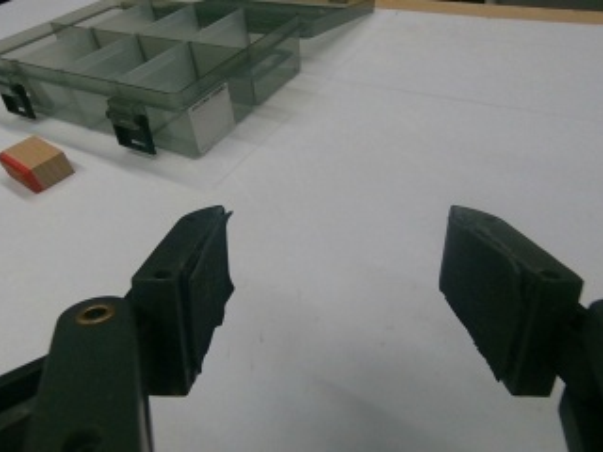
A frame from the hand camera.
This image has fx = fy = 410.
The camera depth at point (272, 147) is 23.9 cm.
The camera depth at point (438, 176) is 21.0 cm.
The camera depth at point (504, 80) is 27.6 cm.
The camera depth at point (185, 317) is 7.3 cm.
The camera depth at point (357, 432) is 12.6 cm.
